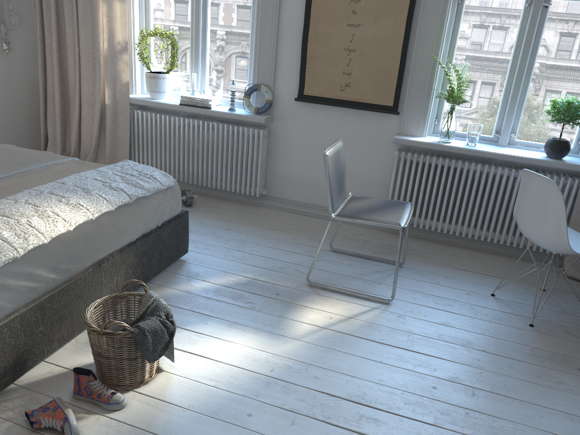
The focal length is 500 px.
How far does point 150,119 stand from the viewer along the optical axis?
13.6 ft

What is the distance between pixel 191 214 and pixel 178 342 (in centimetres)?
167

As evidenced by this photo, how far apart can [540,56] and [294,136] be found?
178cm

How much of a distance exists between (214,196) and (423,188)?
174 cm

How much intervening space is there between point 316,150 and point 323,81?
53 centimetres

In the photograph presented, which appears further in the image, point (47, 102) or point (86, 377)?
point (47, 102)

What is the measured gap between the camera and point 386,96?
3572 mm

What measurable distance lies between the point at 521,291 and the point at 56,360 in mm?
2649

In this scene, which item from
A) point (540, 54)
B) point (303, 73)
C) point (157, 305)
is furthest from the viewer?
point (303, 73)

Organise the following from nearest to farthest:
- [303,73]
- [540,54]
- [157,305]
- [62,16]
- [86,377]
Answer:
1. [86,377]
2. [157,305]
3. [540,54]
4. [303,73]
5. [62,16]

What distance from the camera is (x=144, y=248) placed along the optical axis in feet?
8.73

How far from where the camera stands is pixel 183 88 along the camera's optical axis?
13.9 feet

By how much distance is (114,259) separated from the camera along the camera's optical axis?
242 centimetres

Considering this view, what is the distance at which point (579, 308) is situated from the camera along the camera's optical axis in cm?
300

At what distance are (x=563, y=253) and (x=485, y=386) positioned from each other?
889 millimetres

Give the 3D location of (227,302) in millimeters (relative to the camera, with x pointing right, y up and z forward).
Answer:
(-338, -407, 2709)

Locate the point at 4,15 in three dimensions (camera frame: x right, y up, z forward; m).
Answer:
(-2.31, 1.71, 4.06)

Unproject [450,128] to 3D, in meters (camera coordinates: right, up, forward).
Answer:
(1.09, 0.67, 3.43)

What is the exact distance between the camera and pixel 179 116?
13.4 ft

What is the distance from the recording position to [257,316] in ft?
8.53

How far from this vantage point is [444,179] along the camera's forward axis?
3.53 meters

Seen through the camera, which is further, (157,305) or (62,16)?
(62,16)

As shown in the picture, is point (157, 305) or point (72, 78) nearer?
point (157, 305)
